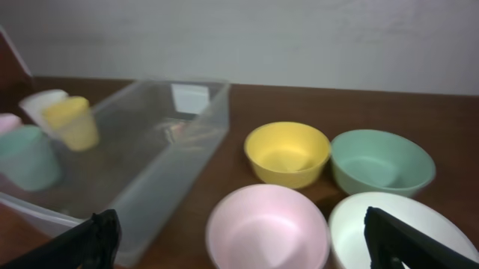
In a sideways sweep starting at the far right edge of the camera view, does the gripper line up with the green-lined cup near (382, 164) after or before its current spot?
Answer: before
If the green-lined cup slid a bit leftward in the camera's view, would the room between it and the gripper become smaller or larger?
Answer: smaller
